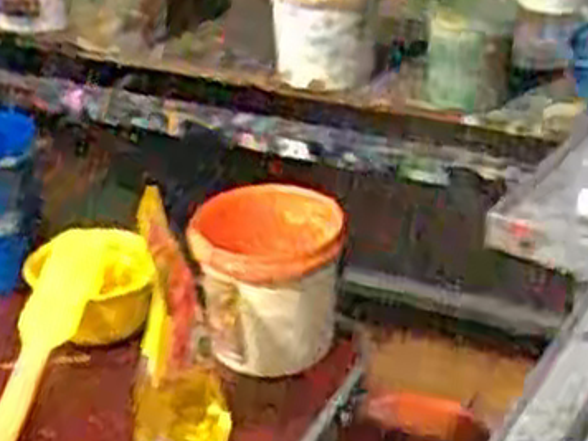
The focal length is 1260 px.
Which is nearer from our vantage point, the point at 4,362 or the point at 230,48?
the point at 4,362

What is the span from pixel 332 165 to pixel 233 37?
182 millimetres

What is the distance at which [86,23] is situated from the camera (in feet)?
4.799

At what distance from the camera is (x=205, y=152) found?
1387 mm

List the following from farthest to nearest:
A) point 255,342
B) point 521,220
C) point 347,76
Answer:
point 347,76
point 255,342
point 521,220

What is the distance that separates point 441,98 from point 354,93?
3.68 inches

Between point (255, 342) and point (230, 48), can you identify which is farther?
point (230, 48)

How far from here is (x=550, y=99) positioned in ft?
4.197

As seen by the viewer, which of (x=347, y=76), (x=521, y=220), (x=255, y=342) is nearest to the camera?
(x=521, y=220)

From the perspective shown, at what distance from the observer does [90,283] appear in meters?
1.125

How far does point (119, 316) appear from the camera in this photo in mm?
1094

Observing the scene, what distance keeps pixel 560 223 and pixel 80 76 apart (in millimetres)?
853

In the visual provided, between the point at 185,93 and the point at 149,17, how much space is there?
0.097m

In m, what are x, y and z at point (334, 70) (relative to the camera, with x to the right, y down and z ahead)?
(0.043, -0.160, 1.346)

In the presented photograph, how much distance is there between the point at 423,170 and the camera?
4.306 feet

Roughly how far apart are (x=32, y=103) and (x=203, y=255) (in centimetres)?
49.8

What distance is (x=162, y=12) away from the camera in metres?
1.409

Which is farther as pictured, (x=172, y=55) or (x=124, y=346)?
(x=172, y=55)

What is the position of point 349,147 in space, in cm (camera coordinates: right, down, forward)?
(5.8, -7.6, 132.7)

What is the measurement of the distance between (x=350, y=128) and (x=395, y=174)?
0.253 feet

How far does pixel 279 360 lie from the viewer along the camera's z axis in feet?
3.526

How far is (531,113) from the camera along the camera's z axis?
1276mm

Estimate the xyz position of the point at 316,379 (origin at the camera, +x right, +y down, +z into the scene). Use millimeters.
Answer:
(20, 142, 1127)
